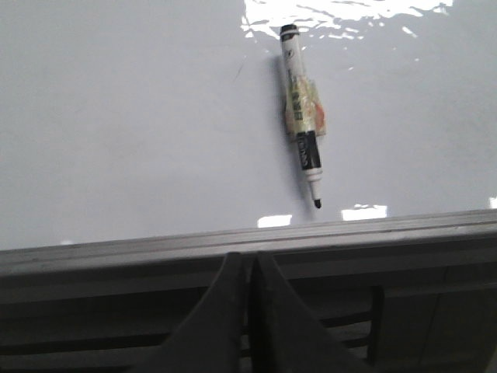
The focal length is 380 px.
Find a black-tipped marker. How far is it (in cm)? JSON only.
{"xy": [303, 115], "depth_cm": 27.8}
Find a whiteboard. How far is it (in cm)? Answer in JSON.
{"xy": [116, 116], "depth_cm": 29.0}
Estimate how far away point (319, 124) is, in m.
0.289
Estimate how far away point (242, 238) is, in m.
0.286
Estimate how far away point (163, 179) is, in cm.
28.8
